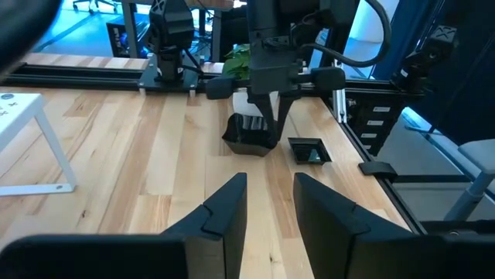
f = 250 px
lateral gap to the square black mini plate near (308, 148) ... Right 3.6 in.
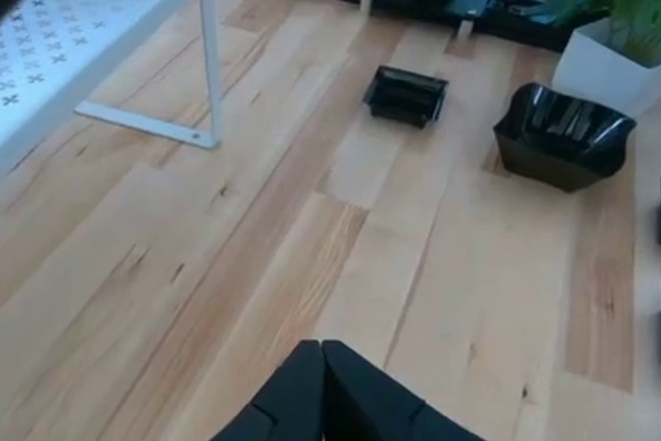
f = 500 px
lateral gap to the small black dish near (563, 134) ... Right 8.3 in.
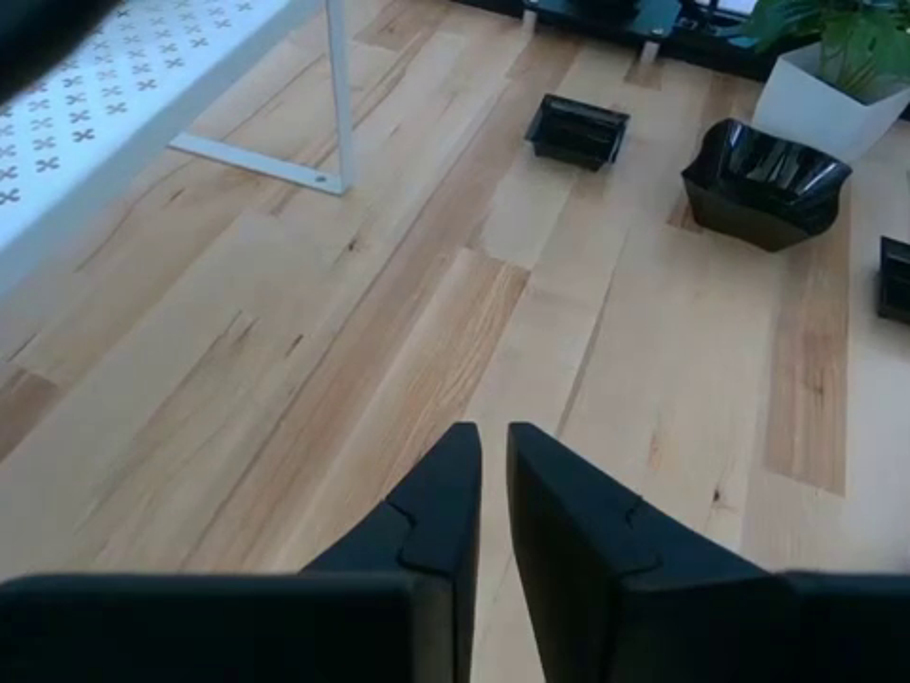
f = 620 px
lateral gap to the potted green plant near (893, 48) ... Right 9.7 in.
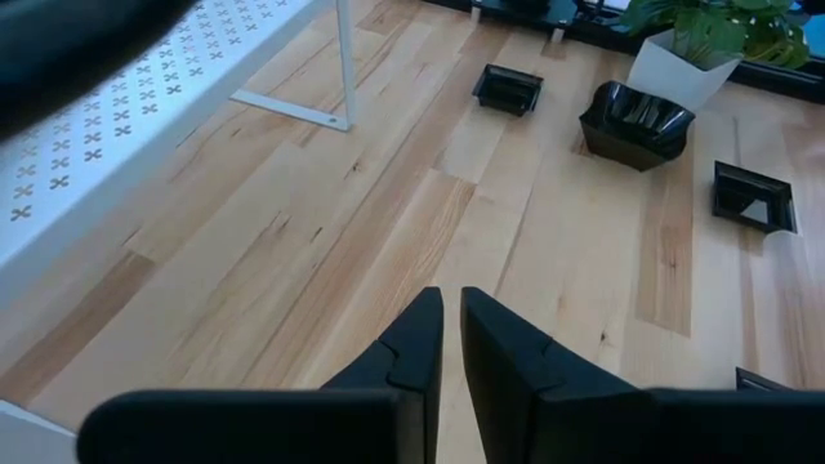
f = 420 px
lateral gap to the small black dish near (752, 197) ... Right 11.1 in.
